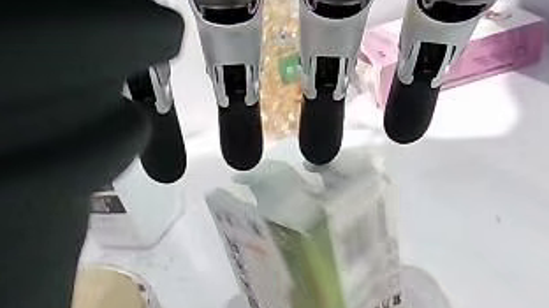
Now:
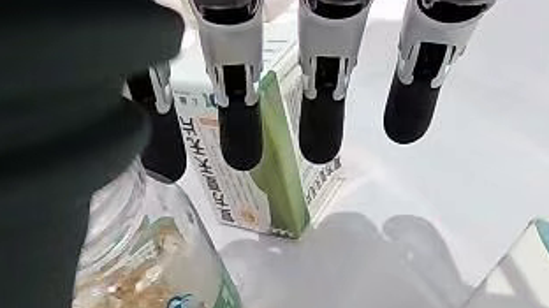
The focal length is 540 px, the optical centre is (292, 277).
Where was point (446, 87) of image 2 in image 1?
[520, 217]
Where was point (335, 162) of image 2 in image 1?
[395, 298]
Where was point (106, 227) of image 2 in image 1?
out of view
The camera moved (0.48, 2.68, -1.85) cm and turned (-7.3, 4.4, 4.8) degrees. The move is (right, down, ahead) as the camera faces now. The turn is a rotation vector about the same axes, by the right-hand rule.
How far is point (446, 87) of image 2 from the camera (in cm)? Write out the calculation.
Same point in image 1: (520, 217)
Lens distortion: small
With the camera's turn undone = (520, 217) rotated by (7.3, -4.4, -4.8) degrees = (469, 132)
Parallax in y = 132 - 87 = 45 px
Pixels from centre = 132 - 277 = -145 px
Depth = (focal length · move down - pixels from centre · move ahead) / parallax = (540 · 2.68 - (-145) · (-1.85)) / 45 = (1447.2 - 268.25) / 45 = 1178.95 / 45 = 26.2 cm
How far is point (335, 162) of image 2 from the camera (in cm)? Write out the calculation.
Same point in image 1: (395, 298)
Lens distortion: small
With the camera's turn undone = (395, 298) rotated by (7.3, -4.4, -4.8) degrees = (351, 222)
Parallax in y = 222 - 162 = 60 px
Pixels from centre = 222 - 277 = -55 px
Depth = (focal length · move down - pixels from centre · move ahead) / parallax = (540 · 2.68 - (-55) · (-1.85)) / 60 = (1447.2 - 101.75) / 60 = 1345.45 / 60 = 22.4 cm
